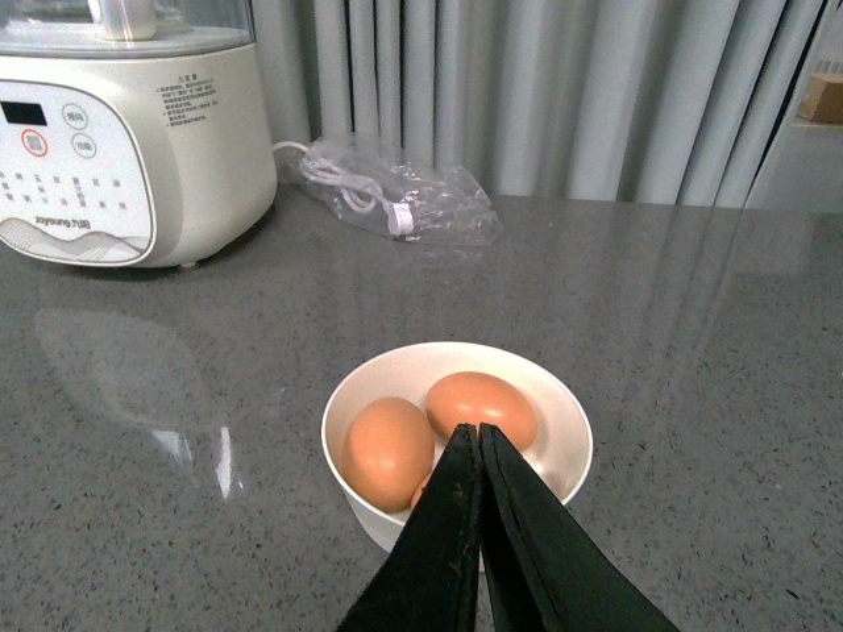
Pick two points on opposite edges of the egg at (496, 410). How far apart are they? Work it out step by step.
Physical span ~ 5.5 cm
Opposite edges: (425, 401), (536, 416)
Apparent span = sqrt((536 - 425)**2 + (416 - 401)**2) = 112 px
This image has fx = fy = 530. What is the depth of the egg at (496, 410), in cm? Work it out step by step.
Distance = focal length * physical span / apparent span = 530 * 5.5 / 112 = 26.0 cm
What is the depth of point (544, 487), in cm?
8.0
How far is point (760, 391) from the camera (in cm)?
32.9
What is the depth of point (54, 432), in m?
0.285
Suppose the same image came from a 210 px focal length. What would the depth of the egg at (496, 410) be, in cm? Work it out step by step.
Distance = focal length * physical span / apparent span = 210 * 5.5 / 112 = 10.3 cm
